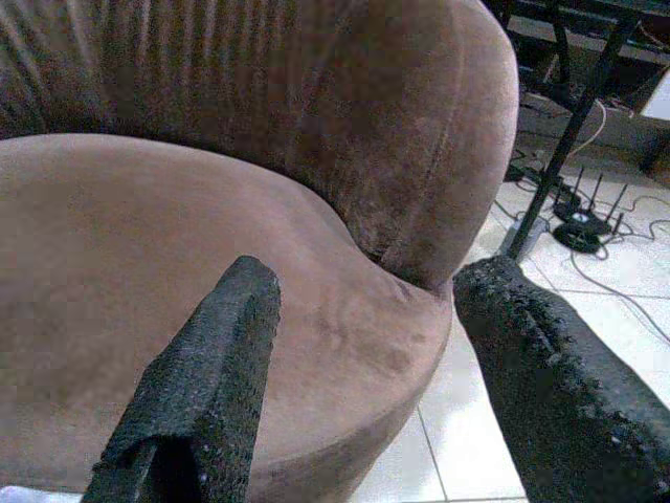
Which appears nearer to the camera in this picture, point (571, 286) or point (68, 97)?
point (68, 97)

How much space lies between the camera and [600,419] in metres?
0.06

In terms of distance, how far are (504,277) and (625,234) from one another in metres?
1.91

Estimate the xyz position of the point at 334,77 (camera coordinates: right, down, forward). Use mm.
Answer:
(-2, -237, 587)

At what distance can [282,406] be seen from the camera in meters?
0.35

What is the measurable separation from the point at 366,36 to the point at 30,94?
487 millimetres

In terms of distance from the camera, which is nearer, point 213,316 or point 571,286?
point 213,316

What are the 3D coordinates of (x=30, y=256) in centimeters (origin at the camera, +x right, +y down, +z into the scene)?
(-27.2, 0.7, 37.8)

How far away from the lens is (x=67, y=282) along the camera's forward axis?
0.36 meters

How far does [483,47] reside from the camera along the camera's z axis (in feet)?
1.54

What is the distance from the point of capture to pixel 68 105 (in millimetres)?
645

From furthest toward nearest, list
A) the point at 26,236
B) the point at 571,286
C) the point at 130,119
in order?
the point at 571,286 > the point at 130,119 > the point at 26,236

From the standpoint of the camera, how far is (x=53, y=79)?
620mm

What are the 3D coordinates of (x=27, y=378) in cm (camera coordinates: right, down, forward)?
(-22.3, 9.4, 30.7)

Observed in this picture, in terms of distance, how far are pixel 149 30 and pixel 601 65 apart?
3.111 ft

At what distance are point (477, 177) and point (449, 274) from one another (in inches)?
5.01

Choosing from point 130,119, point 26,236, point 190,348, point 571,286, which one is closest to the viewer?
point 190,348

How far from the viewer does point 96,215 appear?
0.45 metres

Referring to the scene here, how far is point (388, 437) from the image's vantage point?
0.44m

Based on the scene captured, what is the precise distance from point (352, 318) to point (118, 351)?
0.693 ft

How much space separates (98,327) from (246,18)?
49.4 cm

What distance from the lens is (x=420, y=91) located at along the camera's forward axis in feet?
1.52

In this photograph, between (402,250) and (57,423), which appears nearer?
(57,423)
